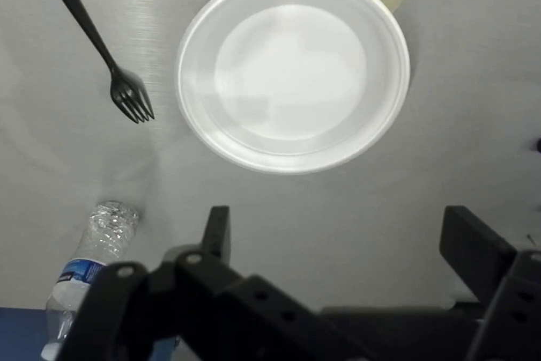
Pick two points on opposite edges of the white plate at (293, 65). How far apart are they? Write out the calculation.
Real size ~ 21.8 cm
Edges: (176, 74), (409, 74)
Size in the image = 409 - 176 = 233 px
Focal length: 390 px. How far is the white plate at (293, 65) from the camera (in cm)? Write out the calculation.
Depth = focal length * real size / size in the image = 390 * 21.8 / 233 = 36.5 cm
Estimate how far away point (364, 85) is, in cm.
39.5
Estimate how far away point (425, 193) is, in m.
0.502
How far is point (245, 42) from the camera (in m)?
0.374
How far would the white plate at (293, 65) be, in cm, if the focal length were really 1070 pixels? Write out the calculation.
Depth = focal length * real size / size in the image = 1070 * 21.8 / 233 = 100.1 cm
